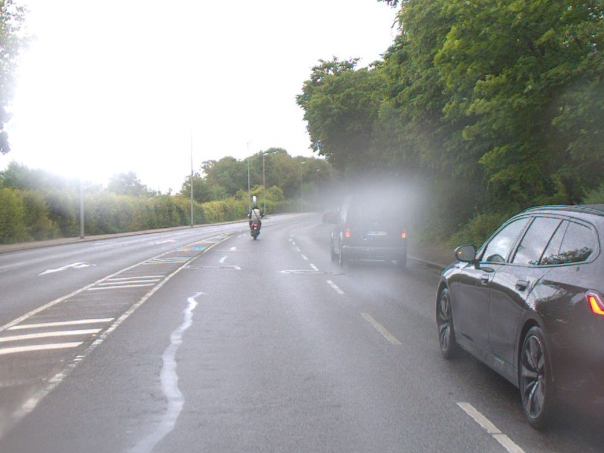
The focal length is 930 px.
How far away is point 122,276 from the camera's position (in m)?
17.7

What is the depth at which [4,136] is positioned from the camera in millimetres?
35121

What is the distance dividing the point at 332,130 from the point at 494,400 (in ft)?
151

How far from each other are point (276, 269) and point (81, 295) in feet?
21.3

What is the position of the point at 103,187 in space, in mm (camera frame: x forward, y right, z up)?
(61624, -13259, 2505)

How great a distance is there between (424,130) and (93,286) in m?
15.3

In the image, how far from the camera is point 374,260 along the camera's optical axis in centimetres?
2451

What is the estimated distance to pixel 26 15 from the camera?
1493 inches

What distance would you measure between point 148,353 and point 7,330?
2.20 meters

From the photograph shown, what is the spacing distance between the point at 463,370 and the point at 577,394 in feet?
9.56

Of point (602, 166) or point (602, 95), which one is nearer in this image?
point (602, 95)

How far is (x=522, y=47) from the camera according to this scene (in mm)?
22714

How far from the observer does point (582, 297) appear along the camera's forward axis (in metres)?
5.39

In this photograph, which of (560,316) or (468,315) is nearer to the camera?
(560,316)

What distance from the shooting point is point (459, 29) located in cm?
2203

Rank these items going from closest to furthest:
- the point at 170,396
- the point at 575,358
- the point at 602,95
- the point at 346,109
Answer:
the point at 575,358 < the point at 170,396 < the point at 602,95 < the point at 346,109

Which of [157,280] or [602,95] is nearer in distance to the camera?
[157,280]

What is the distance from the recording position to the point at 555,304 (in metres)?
5.31

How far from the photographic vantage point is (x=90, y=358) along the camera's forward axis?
835 cm

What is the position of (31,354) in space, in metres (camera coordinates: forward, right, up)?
(8.70, -2.55, -1.15)

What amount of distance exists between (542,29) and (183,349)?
52.0 feet

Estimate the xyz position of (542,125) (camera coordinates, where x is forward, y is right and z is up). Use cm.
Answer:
(2197, 558, 223)

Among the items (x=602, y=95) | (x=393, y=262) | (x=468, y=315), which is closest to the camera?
(x=468, y=315)
